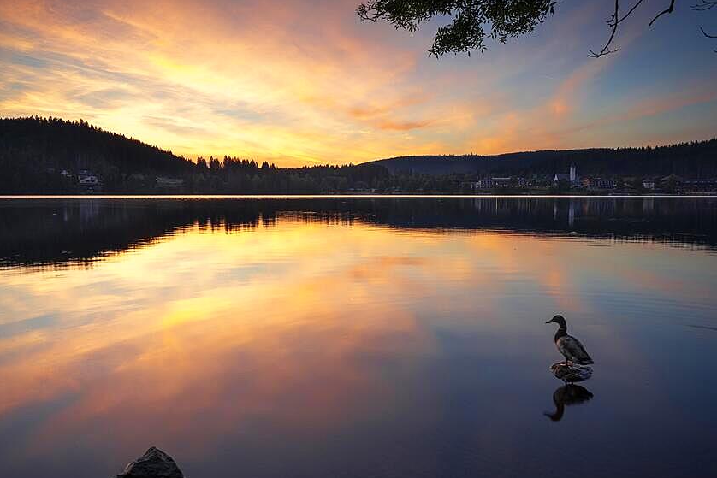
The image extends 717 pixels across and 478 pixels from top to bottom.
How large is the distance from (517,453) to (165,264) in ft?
93.7

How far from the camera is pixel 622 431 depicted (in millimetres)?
10015

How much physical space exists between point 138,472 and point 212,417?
2.56m

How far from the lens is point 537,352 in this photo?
48.9 feet

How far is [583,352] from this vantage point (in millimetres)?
13263

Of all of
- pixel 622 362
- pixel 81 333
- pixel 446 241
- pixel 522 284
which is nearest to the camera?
pixel 622 362

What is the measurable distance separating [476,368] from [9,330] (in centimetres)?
1663

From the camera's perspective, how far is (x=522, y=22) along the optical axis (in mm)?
13473

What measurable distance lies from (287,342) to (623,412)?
10.1 m

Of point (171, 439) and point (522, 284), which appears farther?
point (522, 284)

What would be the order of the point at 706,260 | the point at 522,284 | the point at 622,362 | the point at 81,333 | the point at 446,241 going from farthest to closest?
the point at 446,241
the point at 706,260
the point at 522,284
the point at 81,333
the point at 622,362

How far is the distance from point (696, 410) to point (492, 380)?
4630 millimetres

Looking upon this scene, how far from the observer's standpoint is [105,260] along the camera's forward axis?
34.1 m

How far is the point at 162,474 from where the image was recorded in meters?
8.27

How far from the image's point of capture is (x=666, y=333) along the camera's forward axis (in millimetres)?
17161

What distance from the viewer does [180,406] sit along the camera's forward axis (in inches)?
444

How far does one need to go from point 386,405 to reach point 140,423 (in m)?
5.57

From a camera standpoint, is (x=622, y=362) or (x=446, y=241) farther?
(x=446, y=241)

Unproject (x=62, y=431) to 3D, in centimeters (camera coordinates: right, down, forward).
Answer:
(-635, 414, 1006)

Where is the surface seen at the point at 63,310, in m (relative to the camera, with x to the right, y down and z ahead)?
(-12.56, 3.08, 19.98)

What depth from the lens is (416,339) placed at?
16.2 meters

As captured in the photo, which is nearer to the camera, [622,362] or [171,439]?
[171,439]

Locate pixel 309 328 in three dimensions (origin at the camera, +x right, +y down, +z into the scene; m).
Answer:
(-1.86, 3.40, 17.70)
